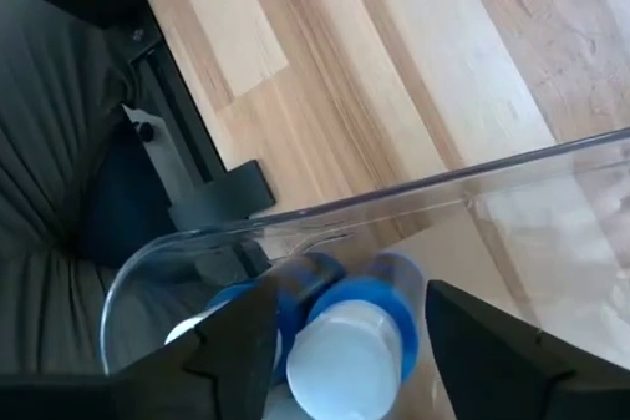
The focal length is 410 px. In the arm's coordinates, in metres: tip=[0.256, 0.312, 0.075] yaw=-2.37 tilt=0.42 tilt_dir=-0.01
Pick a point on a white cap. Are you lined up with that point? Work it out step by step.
White cap: at (345, 355)
Going straight down, the gripper lands at: (353, 294)
Offset right in the picture ≈ 0.002 m
Offset up in the picture ≈ -0.010 m
Picture right, in the arm's axes = (cos(yaw), sin(yaw)) = (cos(-2.37), sin(-2.37)) = (-0.717, -0.697)
Picture up, in the arm's axes = (-sin(yaw), cos(yaw)) = (0.697, -0.717)
Move = offset right × picture right + offset up × picture up = 0.002 × (-0.717, -0.697) + (-0.010) × (0.697, -0.717) = (-0.008, 0.006) m
Target = tip + move = (0.256, 0.312) + (-0.008, 0.006) = (0.248, 0.318) m
Distance to move = √((-0.008)² + 0.006²) = 0.010 m
Lined up (within 0.02 m)? 0.010 < 0.02, so yes
